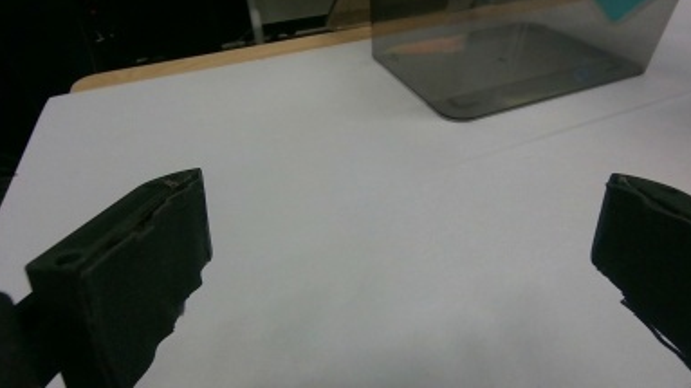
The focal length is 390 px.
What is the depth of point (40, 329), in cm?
5.5
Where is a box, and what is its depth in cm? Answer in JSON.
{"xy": [506, 31], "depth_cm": 27.2}
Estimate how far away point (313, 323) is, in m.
0.18
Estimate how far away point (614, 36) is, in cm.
31.8
